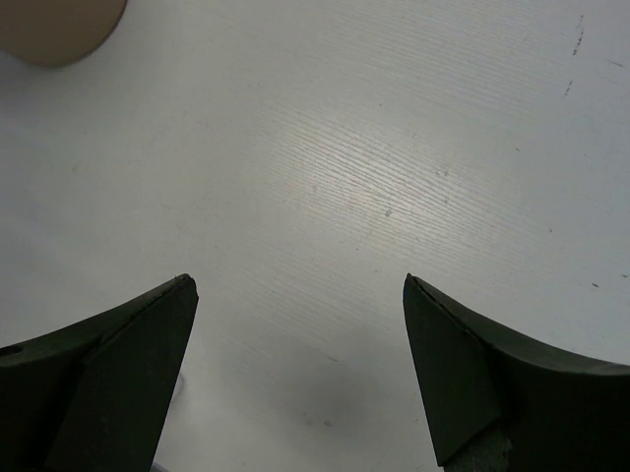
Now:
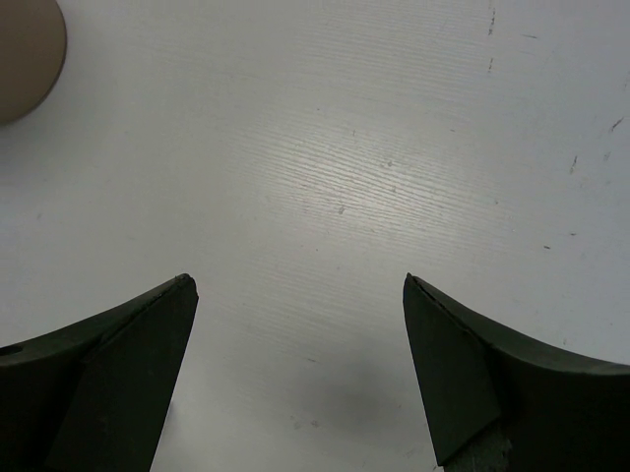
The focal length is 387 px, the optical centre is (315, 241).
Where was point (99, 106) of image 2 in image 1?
[153, 65]
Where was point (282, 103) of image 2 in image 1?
[343, 93]
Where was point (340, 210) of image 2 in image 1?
[387, 213]
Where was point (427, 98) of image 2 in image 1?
[496, 112]
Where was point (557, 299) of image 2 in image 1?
[596, 339]
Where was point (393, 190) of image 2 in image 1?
[445, 201]
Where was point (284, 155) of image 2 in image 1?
[338, 147]
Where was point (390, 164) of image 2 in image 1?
[446, 174]
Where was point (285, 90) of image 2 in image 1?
[349, 80]
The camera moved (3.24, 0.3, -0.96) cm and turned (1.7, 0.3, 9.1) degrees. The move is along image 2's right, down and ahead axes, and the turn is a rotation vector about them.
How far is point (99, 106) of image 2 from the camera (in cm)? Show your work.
Same point in image 1: (153, 65)
Lens distortion: small
Without the rotation = (153, 65) rotated by (-1.7, -0.3, -9.1) degrees = (128, 106)
Parallax in x = 128 - 99 = 29 px
Pixels from centre = 128 - 315 = -187 px
Depth = (focal length * move right - pixels from centre * move ahead) / parallax = (387 * 3.24 - (-187) * (-0.96)) / 29 = (1253.88 - 179.52) / 29 = 1074.36 / 29 = 37.0 cm
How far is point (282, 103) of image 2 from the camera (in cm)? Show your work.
Same point in image 1: (343, 93)
Lens distortion: small
Without the rotation = (343, 93) rotated by (-1.7, -0.3, -9.1) degrees = (318, 104)
Parallax in x = 318 - 282 = 36 px
Pixels from centre = 318 - 315 = 3 px
Depth = (focal length * move right - pixels from centre * move ahead) / parallax = (387 * 3.24 - 3 * (-0.96)) / 36 = (1253.88 - (-2.88)) / 36 = 1256.76 / 36 = 34.9 cm
